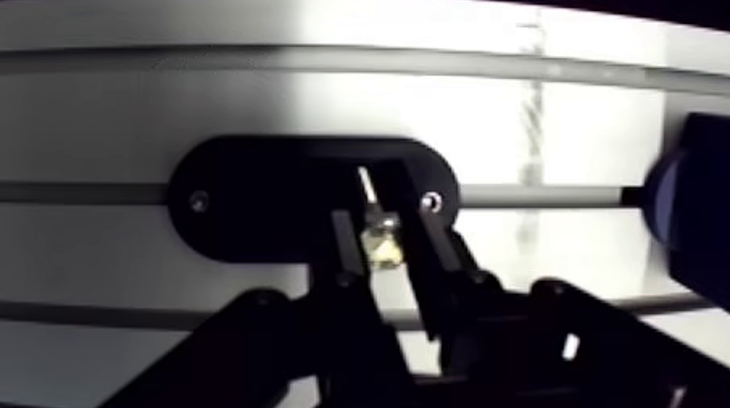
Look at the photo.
I'd like the distance from the camera to the black holder @ (239, 199).
a. 11.7 cm b. 21.1 cm c. 6.5 cm
b.
Say how far the black holder @ (239, 199) is from the surface at (181, 79).
a. 8.6 cm b. 2.6 cm c. 4.7 cm d. 1.4 cm
c.
Kindly provide the distance between the surface at (157, 110) and the surface at (218, 278).
a. 15.0 cm b. 22.5 cm c. 10.0 cm d. 6.6 cm
d.
